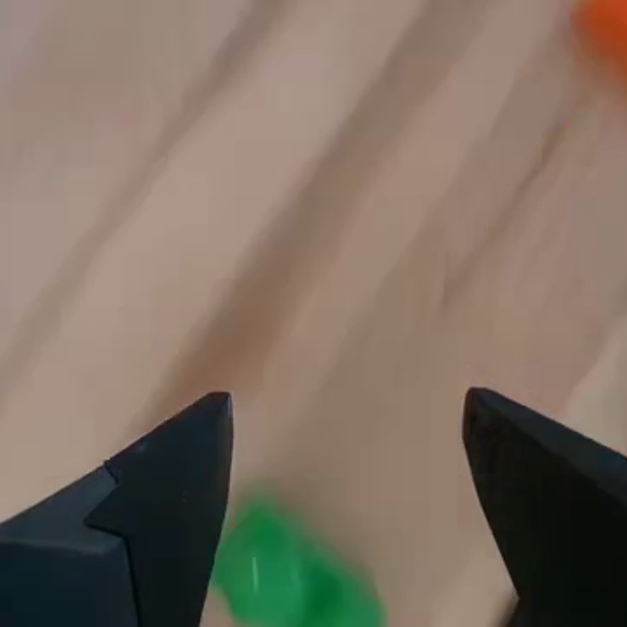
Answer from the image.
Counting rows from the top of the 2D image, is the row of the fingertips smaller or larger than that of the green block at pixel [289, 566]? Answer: Smaller.
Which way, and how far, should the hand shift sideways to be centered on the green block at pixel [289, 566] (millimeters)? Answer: left: 12
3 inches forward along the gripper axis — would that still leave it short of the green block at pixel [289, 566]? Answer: No.
